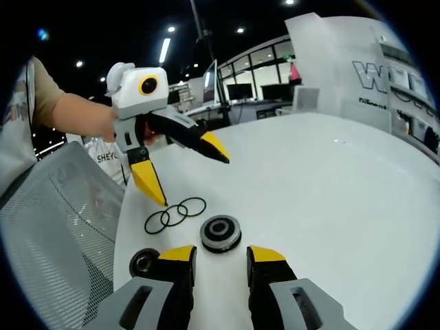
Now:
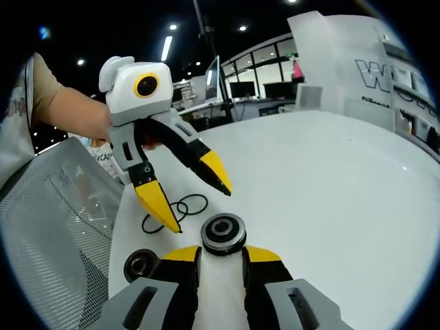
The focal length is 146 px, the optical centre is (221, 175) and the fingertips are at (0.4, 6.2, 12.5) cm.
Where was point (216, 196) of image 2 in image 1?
[215, 198]
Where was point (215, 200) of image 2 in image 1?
[213, 202]
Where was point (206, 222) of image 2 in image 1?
[205, 223]
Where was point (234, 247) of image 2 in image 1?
[230, 245]
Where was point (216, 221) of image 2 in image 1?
[214, 221]
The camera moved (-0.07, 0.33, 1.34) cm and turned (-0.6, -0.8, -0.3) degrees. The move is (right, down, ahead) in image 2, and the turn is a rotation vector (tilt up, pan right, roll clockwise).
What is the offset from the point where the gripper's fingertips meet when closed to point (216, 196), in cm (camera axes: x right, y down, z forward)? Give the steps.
In image 1: (215, 198)
Lens distortion: small
With the camera's turn undone = (215, 198) rotated by (0.6, 0.8, 0.3) degrees = (217, 196)
Disparity in x = 217 - 216 = 1 px, too small to triangulate
Depth ≈ 20.0 cm
Right of the camera = (x - centre x) * depth / focal length = (216 - 221) * 20.0 / 146 = -0.7 cm
Down from the camera = (y - centre y) * depth / focal length = (196 - 175) * 20.0 / 146 = 2.9 cm
From the fingertips = (right, down, depth) - fingertips = (-0.7, 2.9, 20.0) - (0.4, 6.2, 12.5) = (-1.1, -3.3, 7.5) cm
Between the fingers? no
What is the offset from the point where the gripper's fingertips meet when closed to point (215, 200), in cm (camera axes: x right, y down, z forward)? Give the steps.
In image 1: (213, 202)
Lens distortion: small
With the camera's turn undone = (213, 202) rotated by (0.6, 0.8, 0.3) degrees = (215, 200)
Disparity in x = 215 - 215 = 0 px, too small to triangulate
Depth ≈ 19.5 cm
Right of the camera = (x - centre x) * depth / focal length = (215 - 221) * 19.5 / 146 = -0.8 cm
Down from the camera = (y - centre y) * depth / focal length = (200 - 175) * 19.5 / 146 = 3.3 cm
From the fingertips = (right, down, depth) - fingertips = (-0.8, 3.3, 19.5) - (0.4, 6.2, 12.5) = (-1.2, -2.9, 7.0) cm
Between the fingers? no
